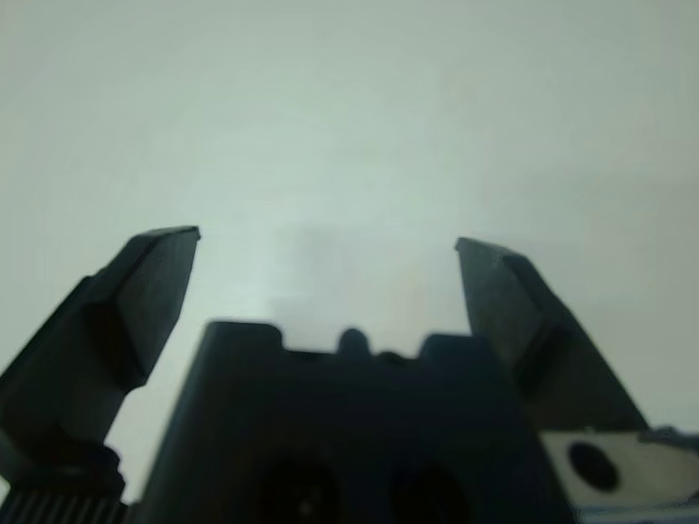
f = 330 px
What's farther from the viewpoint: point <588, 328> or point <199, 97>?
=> Point <199, 97> is deeper.
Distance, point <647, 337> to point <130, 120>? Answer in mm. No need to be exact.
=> Best guess: 295 millimeters.
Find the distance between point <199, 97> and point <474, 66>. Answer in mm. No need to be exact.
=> approx 172 millimeters
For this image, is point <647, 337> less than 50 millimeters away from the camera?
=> No.
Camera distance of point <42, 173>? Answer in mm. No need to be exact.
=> Roughly 200 millimeters.
